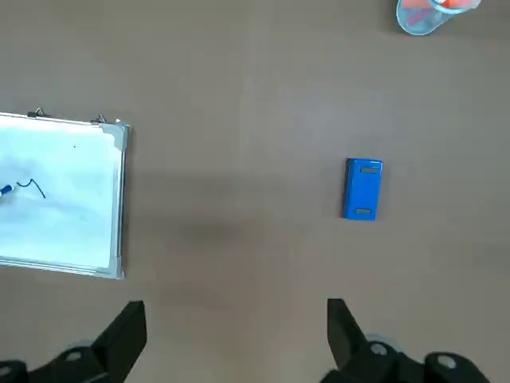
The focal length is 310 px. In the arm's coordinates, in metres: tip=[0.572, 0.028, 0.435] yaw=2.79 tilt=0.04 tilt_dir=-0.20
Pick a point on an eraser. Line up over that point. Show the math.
Eraser: pixel (364, 189)
Spot straight below the gripper: (262, 194)
Error right in the image ≈ 0.180 m
Error up in the image ≈ 0.012 m
Image right, in the arm's axes = (cos(yaw), sin(yaw)) = (cos(2.79), sin(2.79)) = (-0.939, 0.344)
Image up, in the arm's axes = (-sin(yaw), cos(yaw)) = (-0.344, -0.939)
Move = error right * image right + error up * image up = 0.180 * (-0.939, 0.344) + 0.012 * (-0.344, -0.939) = (-0.173, 0.051) m
Goal = tip + move = (0.572, 0.028) + (-0.173, 0.051) = (0.399, 0.079) m
Distance to move = sqrt((-0.173)^2 + 0.051^2) = 0.180 m
Lined up before moving (within 0.02 m)? 0.180 >= 0.02, so no
